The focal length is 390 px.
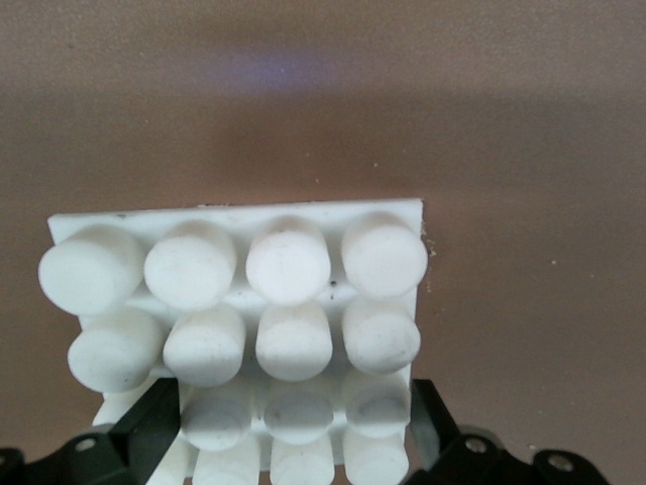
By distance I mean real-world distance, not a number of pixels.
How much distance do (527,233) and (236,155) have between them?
0.372ft

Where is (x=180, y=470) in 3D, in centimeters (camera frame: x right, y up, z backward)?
(-6.2, -9.6, -16.4)

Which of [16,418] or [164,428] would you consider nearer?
[164,428]

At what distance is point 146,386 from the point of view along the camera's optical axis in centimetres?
14.9

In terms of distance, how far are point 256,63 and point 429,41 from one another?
55 mm

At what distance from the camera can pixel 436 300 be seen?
160 mm

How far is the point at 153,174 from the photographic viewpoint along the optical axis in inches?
5.15

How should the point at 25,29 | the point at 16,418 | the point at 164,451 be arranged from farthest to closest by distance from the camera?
the point at 16,418
the point at 164,451
the point at 25,29

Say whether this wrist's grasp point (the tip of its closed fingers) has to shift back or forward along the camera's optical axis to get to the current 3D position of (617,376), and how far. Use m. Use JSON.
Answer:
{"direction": "forward", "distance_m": 0.020}

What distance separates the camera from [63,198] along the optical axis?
0.430 ft

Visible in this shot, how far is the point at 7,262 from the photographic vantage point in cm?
13.8

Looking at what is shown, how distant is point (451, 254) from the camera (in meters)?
0.152

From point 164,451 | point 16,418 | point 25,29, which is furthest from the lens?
point 16,418

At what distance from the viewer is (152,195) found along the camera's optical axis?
134mm

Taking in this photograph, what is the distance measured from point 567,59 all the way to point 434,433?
0.128 meters

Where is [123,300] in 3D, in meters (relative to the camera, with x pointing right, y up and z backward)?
(-0.067, -0.019, -0.130)

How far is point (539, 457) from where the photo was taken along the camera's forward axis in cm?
9.8

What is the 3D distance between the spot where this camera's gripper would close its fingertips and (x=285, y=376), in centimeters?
2.4

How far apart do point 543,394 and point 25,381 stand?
22.8 centimetres

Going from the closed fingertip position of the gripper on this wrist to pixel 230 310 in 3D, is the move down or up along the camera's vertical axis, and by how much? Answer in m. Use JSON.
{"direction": "up", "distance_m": 0.035}

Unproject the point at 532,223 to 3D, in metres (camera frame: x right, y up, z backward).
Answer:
(0.080, 0.008, -0.150)

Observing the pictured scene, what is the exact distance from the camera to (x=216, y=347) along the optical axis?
0.450 ft

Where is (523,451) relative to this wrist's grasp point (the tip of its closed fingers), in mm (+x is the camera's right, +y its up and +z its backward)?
(112, -47, -35)

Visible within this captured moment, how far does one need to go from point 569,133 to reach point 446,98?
4.8 centimetres

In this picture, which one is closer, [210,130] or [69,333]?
[210,130]

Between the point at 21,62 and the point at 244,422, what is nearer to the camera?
the point at 21,62
